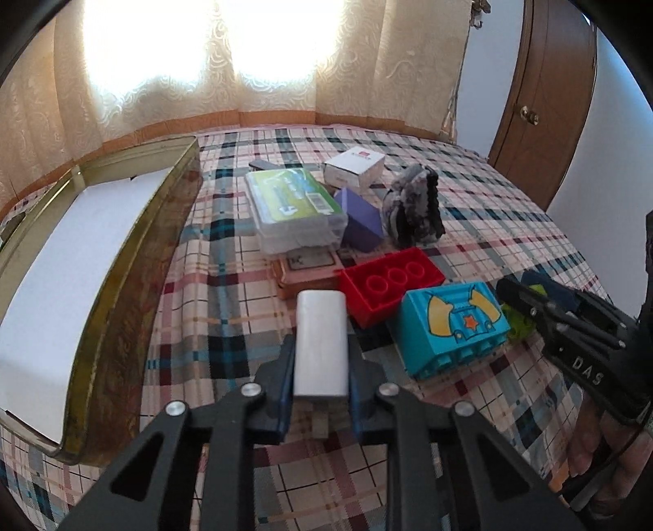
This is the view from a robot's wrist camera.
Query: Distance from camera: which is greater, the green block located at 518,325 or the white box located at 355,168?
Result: the white box
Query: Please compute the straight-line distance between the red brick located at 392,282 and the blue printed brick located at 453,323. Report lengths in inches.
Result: 1.7 inches
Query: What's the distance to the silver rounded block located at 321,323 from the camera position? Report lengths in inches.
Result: 4.0 inches
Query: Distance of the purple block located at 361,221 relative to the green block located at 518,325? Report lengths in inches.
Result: 5.4 inches
